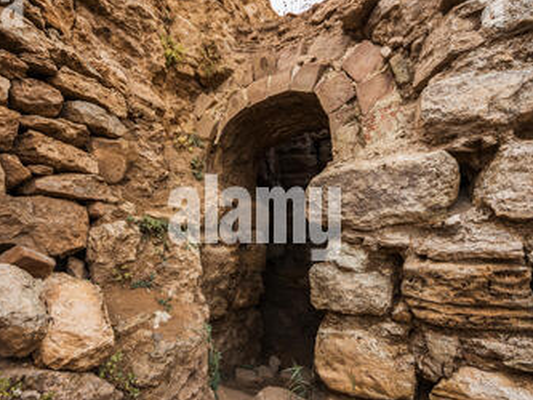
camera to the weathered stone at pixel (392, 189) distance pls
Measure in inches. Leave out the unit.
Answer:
45.6
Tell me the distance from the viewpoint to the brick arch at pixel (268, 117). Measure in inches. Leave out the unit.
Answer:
73.8
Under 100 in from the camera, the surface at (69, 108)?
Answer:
Yep
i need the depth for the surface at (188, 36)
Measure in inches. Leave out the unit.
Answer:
65.8
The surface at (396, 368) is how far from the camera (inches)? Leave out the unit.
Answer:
44.6
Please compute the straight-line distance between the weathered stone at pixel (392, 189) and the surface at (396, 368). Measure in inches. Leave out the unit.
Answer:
25.9
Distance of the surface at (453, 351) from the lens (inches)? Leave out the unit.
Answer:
42.3
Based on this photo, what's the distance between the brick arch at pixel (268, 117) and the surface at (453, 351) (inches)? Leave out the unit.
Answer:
59.0
